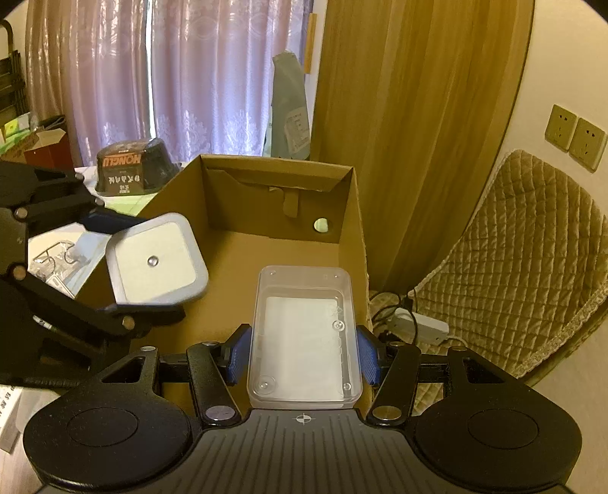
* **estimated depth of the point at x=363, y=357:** 11 centimeters
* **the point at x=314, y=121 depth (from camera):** 55 centimeters
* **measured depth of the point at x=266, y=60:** 108 centimeters
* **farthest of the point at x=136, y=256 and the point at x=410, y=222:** The point at x=410, y=222
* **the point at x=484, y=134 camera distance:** 56 centimeters
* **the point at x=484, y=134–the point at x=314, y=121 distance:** 43 centimeters
